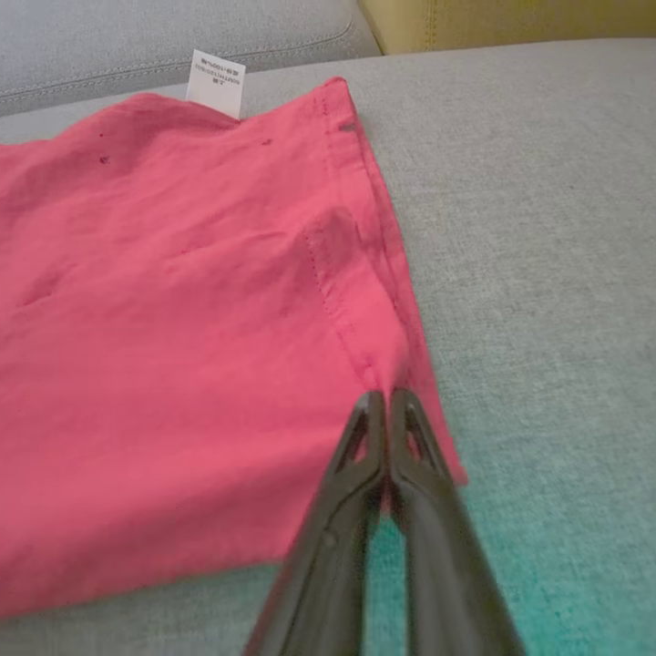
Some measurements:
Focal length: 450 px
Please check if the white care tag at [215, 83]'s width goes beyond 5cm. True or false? False
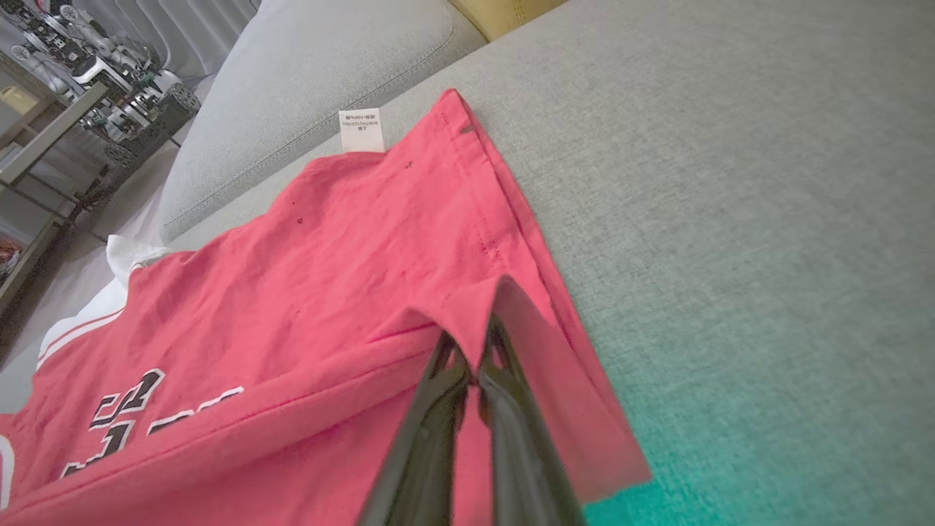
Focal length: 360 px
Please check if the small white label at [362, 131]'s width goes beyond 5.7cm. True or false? False
